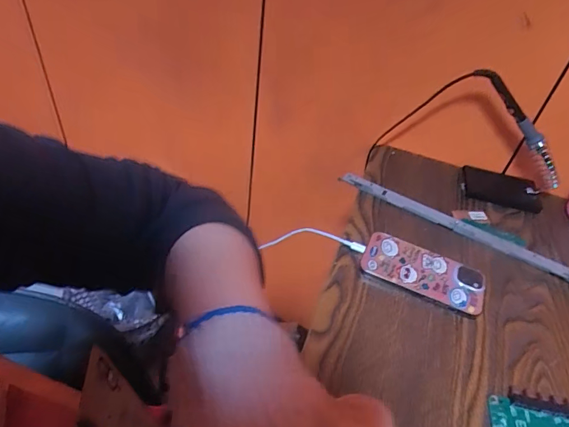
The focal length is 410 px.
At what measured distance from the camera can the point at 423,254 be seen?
48.9 centimetres

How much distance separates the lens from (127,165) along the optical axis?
0.29 metres

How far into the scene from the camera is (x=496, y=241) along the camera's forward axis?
1.719ft

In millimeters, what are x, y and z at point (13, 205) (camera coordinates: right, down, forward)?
(-172, -5, 276)

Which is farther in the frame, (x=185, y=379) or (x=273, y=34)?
(x=273, y=34)

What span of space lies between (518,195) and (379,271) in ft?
0.89

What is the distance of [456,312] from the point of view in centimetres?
44.2

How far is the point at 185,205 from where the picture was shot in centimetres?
32.2

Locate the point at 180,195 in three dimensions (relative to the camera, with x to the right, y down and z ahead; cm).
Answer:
(-7.8, -1.4, 31.6)

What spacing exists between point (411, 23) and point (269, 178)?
67.6 centimetres

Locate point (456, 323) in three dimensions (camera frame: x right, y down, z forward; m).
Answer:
(0.189, 0.121, 0.436)

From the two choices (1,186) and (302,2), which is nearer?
(1,186)

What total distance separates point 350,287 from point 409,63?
38.8 centimetres

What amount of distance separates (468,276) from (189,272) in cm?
35.9

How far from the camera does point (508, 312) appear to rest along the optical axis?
1.472ft

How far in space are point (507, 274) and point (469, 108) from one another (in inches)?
9.54

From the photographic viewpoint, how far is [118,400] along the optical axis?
0.19 metres

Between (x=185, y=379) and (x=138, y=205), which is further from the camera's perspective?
(x=138, y=205)

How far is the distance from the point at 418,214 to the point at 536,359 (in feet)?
0.74

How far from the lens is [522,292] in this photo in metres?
0.47

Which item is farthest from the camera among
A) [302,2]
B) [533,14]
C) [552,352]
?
[533,14]

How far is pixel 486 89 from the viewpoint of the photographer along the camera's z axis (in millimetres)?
531

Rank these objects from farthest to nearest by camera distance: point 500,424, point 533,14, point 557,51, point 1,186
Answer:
point 557,51
point 533,14
point 500,424
point 1,186
